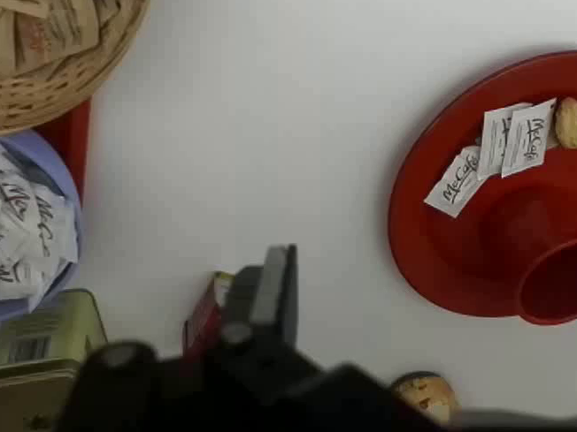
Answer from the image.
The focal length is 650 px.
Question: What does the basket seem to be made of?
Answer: It seems to be made of woven wicker or a similar tan material.

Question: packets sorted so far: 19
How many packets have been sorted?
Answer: 19 packets have been sorted so far.

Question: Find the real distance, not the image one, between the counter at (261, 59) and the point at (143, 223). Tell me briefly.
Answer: Roughly 15.9 cm.

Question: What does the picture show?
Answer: A dark gripper hangs over a white surface with a red plate of McCafé packets on one side and containers of packets on the other.

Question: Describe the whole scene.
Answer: A white surface is seen from above, with a red plate on the right holding white McCafé packets, a red cup and a tan, nut-like item. On the left are a woven basket of brown packets, a bluish bowl of white packets and a green and yellow tin. A blurry dark gripper is at the bottom, near a small red box and a round, cookie-like item.

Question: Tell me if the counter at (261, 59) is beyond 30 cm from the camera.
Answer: Yes

